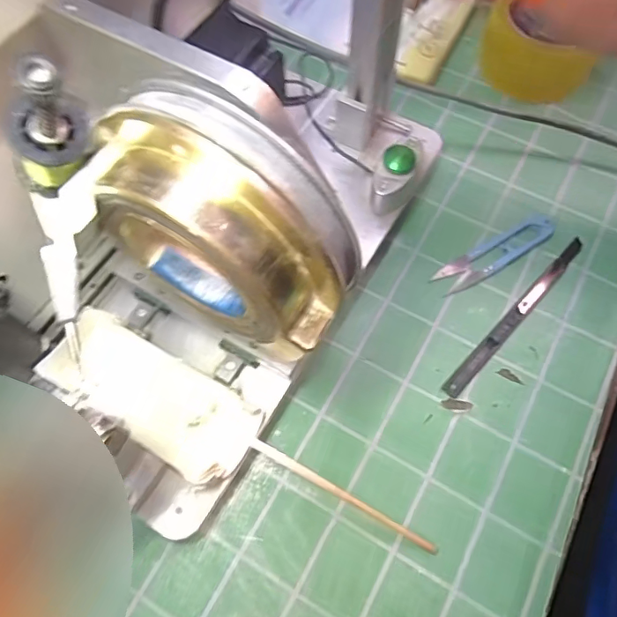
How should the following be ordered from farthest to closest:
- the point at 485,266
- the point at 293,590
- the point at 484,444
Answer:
the point at 485,266 > the point at 484,444 > the point at 293,590

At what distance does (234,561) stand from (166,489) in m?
0.06

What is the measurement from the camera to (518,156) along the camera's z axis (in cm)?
41.3

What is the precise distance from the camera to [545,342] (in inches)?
13.59

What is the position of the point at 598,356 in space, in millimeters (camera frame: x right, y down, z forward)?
(199, 33, 340)

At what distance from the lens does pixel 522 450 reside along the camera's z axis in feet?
1.04

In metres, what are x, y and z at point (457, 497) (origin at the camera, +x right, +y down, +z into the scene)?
(0.091, 0.116, 0.304)

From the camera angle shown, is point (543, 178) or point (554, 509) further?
point (543, 178)

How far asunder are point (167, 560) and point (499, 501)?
0.20m

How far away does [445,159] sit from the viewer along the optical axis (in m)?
0.41

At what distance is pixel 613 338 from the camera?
1.130 feet

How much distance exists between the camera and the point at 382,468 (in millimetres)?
311

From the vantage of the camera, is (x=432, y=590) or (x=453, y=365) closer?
(x=432, y=590)

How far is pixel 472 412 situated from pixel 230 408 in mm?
158

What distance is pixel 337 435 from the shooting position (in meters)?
0.32

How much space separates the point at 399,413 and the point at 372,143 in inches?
8.54

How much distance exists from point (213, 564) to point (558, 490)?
0.700 ft

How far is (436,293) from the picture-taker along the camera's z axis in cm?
36.2

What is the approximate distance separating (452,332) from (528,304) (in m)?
0.06

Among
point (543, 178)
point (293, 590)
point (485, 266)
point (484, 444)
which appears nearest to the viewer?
point (293, 590)

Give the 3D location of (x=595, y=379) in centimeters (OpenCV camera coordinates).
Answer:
(19.3, 4.8, 33.3)

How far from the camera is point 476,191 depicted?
0.40 metres

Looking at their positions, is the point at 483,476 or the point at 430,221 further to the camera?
the point at 430,221
